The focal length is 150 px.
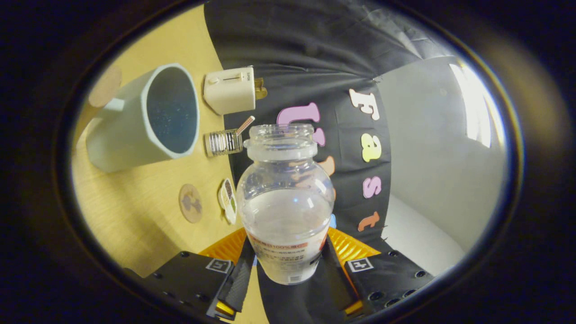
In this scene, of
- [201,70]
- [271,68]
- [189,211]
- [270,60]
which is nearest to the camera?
[189,211]

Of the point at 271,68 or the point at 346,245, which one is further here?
the point at 271,68

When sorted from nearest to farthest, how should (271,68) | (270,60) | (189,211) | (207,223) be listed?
(189,211), (207,223), (270,60), (271,68)

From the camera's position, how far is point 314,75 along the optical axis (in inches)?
36.38

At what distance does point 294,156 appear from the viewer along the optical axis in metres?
0.080

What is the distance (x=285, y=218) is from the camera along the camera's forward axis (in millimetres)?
80

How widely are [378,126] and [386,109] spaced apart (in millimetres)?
349

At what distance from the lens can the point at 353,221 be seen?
42.20 inches

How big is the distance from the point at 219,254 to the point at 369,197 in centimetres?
132.0

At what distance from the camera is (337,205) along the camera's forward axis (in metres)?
1.012

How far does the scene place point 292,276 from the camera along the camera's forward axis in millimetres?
102

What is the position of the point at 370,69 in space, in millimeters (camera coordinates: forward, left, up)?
(900, -719, 1027)

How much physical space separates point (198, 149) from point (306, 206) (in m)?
0.315

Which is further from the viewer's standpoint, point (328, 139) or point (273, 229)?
point (328, 139)

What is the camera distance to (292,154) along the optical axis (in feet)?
0.260

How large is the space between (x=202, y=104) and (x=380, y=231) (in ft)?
5.773

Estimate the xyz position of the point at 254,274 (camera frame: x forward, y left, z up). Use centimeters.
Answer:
(42.9, 15.0, -49.4)

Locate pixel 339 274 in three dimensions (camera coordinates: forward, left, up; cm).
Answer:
(6.1, -2.8, -7.2)

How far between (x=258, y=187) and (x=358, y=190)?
1.173m

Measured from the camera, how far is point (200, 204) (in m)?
0.246

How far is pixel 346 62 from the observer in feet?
2.686

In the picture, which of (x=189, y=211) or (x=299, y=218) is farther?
(x=189, y=211)

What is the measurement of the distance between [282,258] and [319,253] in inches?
1.39
